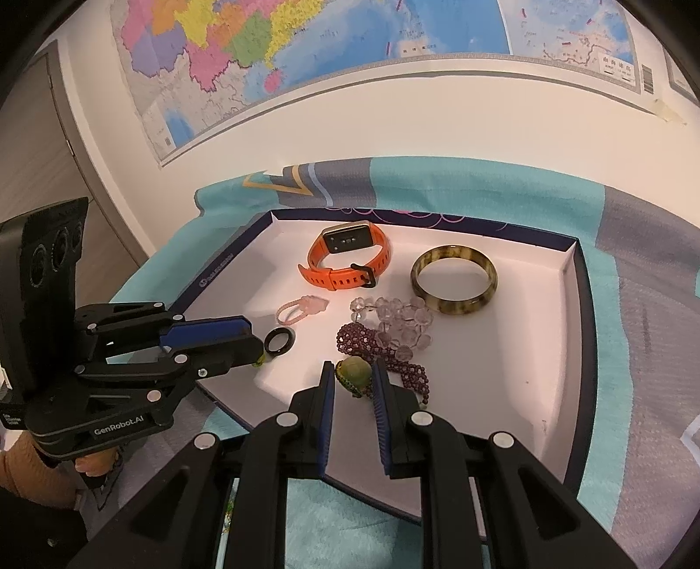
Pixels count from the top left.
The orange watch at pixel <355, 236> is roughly 6.8 cm across.
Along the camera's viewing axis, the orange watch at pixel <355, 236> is 22.3 cm out.
